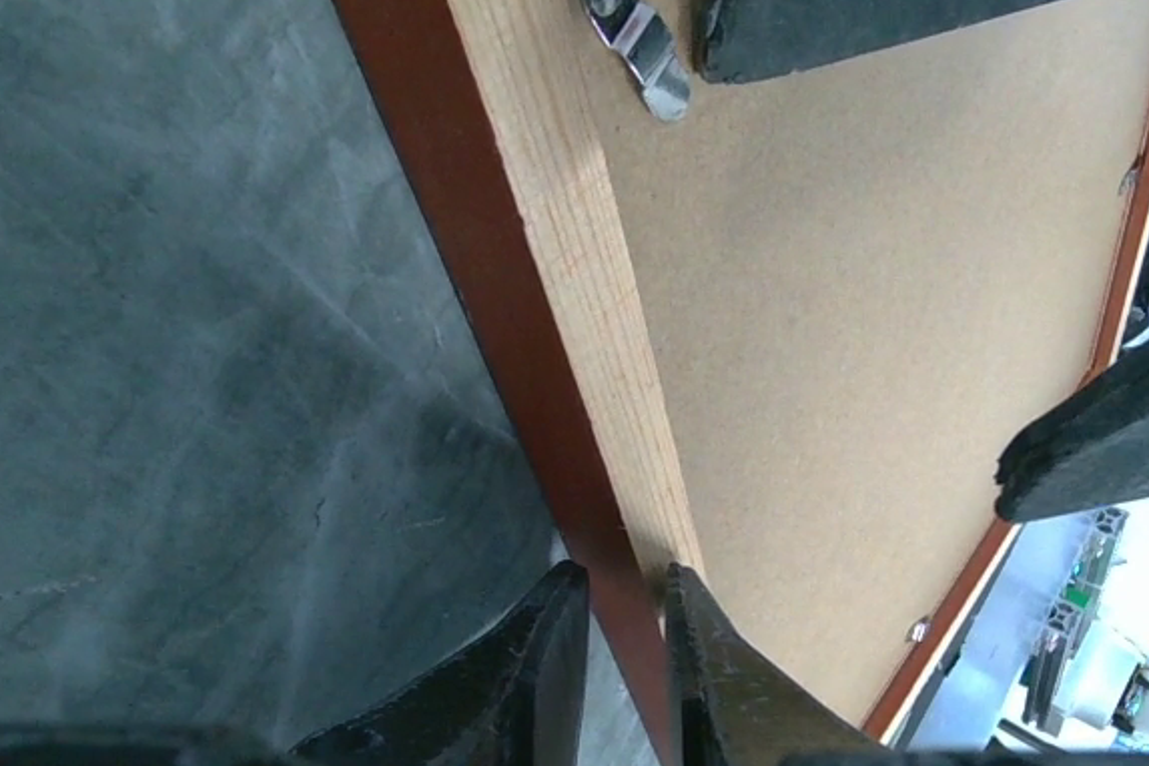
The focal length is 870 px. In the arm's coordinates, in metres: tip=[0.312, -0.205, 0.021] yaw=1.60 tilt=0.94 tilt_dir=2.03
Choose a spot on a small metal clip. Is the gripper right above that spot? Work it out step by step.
Small metal clip: at (670, 89)
Where the gripper would land: (624, 578)
Offset right in the picture ~ 0.011 m
Offset up in the picture ~ 0.077 m
Picture right, in the arm's axes = (cos(yaw), sin(yaw)) = (cos(1.60), sin(1.60)) = (-0.029, 1.000)
Picture up, in the arm's axes = (-sin(yaw), cos(yaw)) = (-1.000, -0.029)
Move = offset right * picture right + offset up * picture up = 0.011 * (-0.029, 1.000) + 0.077 * (-1.000, -0.029) = (-0.077, 0.009) m
Goal = tip + move = (0.312, -0.205) + (-0.077, 0.009) = (0.235, -0.196) m
Distance to move = sqrt((-0.077)**2 + 0.009**2) = 0.078 m
Lined up (within 0.02 m)? 0.078 >= 0.02, so no
